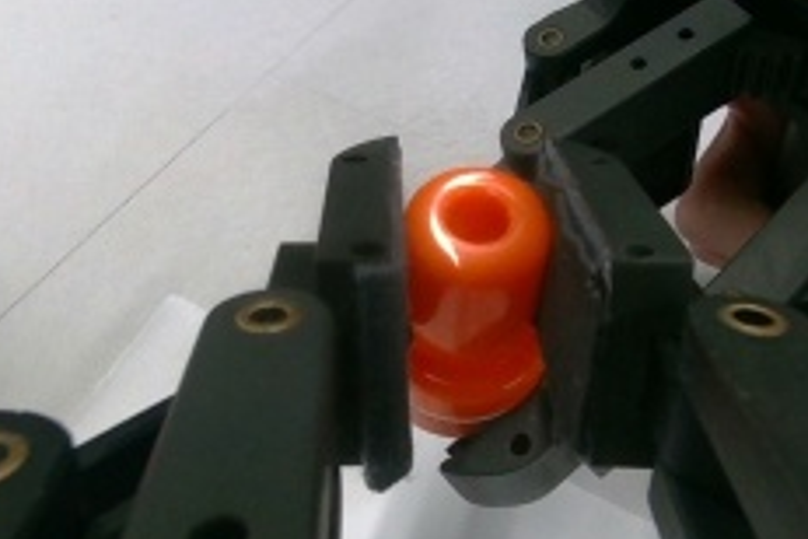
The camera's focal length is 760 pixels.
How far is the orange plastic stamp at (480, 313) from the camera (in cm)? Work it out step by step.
Real size ≈ 3.4 cm
Edges: (480, 169), (480, 425)
Size in pixels = 425 − 169 = 256 px
Distance = focal length × real size / size in pixels = 760 × 3.4 / 256 = 10.1 cm
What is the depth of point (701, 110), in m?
0.143
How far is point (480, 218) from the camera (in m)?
0.100
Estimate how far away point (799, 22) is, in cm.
12.9
